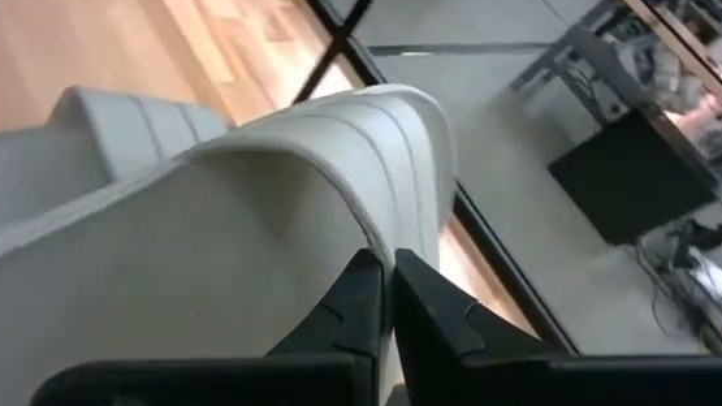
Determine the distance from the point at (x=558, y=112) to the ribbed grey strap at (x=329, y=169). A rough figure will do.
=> approximately 3.8 metres
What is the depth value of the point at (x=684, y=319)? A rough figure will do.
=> approximately 2.9 metres
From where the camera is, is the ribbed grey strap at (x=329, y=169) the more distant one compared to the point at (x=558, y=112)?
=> nope
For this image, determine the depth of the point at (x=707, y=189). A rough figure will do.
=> approximately 2.4 metres
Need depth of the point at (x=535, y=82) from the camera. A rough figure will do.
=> approximately 3.5 metres
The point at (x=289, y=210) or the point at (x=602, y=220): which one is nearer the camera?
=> the point at (x=289, y=210)
